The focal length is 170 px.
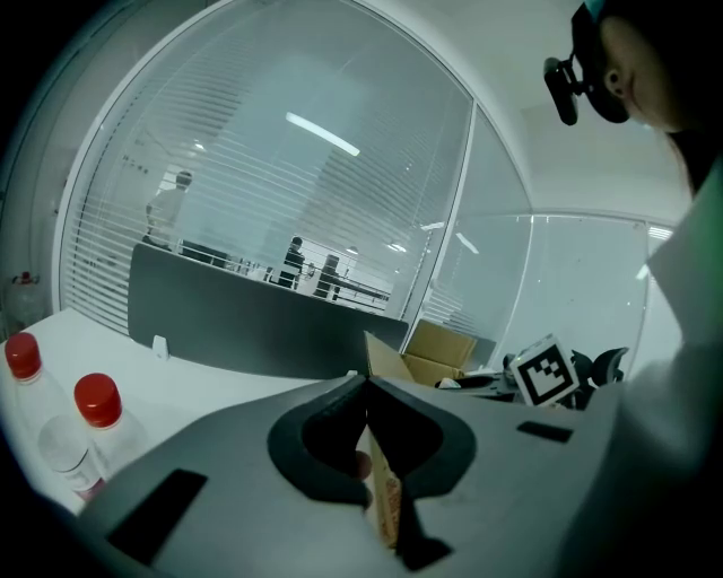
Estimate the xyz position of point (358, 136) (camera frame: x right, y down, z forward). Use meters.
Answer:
(-0.017, -0.479, 0.424)

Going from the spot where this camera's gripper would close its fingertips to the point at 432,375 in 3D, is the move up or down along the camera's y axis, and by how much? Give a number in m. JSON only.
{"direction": "down", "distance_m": 0.161}

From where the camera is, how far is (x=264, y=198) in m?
0.373

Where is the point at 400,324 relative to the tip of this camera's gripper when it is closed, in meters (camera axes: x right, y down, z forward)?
(0.117, 0.068, 0.460)

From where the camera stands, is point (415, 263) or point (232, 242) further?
point (415, 263)

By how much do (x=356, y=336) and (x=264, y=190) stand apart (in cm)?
48.0

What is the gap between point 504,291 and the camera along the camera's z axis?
1101 millimetres

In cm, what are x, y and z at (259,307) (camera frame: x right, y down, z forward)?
(-24.1, 4.2, 35.5)

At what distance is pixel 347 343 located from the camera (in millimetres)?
485

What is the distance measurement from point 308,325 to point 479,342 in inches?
44.86

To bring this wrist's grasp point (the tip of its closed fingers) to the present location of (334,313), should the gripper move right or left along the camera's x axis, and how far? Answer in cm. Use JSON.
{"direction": "left", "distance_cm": 8.6}

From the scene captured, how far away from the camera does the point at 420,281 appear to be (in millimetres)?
657

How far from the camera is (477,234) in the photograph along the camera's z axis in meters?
0.766

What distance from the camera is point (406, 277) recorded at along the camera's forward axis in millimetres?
631

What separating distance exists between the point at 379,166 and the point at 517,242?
1374mm

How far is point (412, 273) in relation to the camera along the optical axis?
0.641 m

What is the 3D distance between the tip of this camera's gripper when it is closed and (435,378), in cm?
36.5

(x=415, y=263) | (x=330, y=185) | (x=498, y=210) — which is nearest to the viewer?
(x=330, y=185)

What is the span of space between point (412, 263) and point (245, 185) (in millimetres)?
588

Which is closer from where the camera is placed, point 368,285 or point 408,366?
point 408,366

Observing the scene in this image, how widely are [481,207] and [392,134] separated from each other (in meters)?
0.608

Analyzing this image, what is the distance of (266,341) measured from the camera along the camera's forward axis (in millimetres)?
376

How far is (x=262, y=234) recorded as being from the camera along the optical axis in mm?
393

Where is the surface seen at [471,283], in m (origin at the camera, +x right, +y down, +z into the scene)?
(0.573, -0.029, 0.819)

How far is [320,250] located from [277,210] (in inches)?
6.27

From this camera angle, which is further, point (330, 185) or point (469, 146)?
point (469, 146)

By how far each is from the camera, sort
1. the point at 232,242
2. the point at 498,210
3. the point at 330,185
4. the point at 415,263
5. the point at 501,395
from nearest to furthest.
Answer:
the point at 501,395
the point at 232,242
the point at 330,185
the point at 415,263
the point at 498,210
